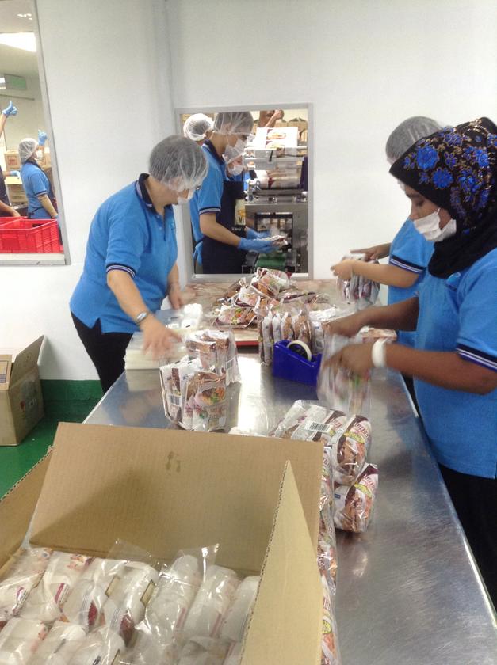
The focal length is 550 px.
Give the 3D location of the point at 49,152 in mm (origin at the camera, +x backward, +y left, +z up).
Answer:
(-3268, 1187, 1076)

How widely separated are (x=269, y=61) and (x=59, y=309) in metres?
1.97

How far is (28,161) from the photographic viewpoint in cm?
365

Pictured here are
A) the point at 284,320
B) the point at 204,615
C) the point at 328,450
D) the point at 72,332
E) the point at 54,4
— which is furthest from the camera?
the point at 72,332

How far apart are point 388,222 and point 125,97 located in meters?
1.71

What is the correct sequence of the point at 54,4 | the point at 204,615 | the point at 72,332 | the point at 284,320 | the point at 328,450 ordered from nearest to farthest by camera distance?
the point at 204,615 → the point at 328,450 → the point at 284,320 → the point at 54,4 → the point at 72,332

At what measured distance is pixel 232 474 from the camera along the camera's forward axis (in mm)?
919

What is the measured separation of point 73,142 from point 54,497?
275 cm

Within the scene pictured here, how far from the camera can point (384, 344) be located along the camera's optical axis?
4.41 feet

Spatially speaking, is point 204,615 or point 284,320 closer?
point 204,615

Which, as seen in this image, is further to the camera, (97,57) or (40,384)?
(40,384)

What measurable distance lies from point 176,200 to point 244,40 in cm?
136

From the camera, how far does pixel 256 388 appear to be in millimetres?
1862

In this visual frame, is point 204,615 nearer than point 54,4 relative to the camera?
Yes

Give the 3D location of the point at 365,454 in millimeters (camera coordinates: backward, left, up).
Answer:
(-1218, -261, -270)

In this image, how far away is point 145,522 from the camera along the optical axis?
960mm

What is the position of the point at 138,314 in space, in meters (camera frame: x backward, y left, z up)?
(-1.94, 0.39, 0.06)

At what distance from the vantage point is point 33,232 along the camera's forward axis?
3457mm

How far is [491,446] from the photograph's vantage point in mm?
1351

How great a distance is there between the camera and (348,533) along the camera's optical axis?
1.13 meters

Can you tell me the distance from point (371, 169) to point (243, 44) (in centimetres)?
101

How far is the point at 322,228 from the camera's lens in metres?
3.38

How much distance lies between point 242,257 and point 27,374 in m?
1.56
